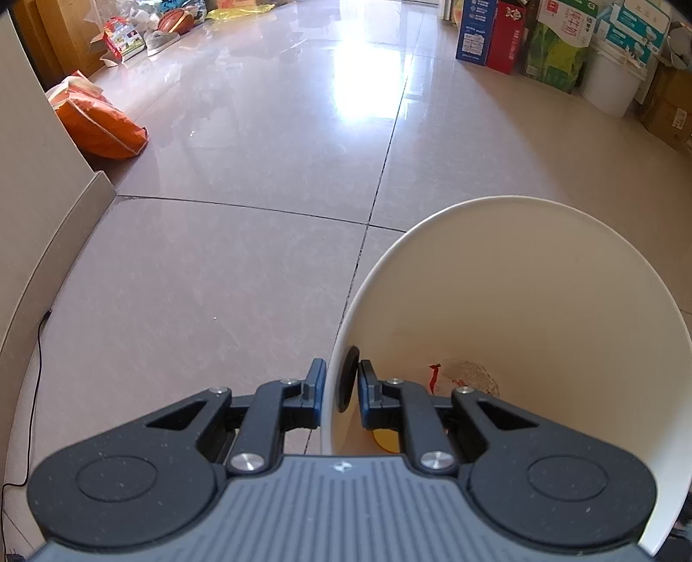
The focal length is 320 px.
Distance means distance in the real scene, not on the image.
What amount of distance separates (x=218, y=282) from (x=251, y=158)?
282 mm

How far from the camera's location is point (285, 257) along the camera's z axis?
0.462 metres

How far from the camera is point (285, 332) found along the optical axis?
407mm

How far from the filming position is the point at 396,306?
175mm

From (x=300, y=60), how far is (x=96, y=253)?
810 mm

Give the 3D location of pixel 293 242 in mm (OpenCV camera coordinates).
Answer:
(-73, -75, 475)

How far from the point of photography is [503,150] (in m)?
0.578

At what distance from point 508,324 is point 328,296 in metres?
0.255

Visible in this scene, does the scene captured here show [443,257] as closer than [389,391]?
No

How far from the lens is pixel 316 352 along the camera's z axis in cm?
39.1

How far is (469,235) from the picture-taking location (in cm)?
17.3

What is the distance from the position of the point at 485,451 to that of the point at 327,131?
662 mm

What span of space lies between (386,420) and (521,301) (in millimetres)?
158

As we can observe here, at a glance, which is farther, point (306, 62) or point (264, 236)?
point (306, 62)

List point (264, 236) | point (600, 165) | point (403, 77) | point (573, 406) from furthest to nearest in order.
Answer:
point (403, 77) > point (600, 165) > point (264, 236) > point (573, 406)

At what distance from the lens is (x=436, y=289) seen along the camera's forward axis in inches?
7.61

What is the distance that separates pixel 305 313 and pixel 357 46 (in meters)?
0.982

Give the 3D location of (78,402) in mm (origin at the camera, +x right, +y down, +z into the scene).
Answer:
(-415, 172, 356)

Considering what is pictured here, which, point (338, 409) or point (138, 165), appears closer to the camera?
point (338, 409)

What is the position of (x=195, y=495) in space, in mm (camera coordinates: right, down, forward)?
(-28, 39, 48)

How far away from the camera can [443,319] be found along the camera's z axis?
219 millimetres

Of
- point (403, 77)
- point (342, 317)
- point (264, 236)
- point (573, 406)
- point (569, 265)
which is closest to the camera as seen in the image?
point (569, 265)

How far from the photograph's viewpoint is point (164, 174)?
1.897 feet
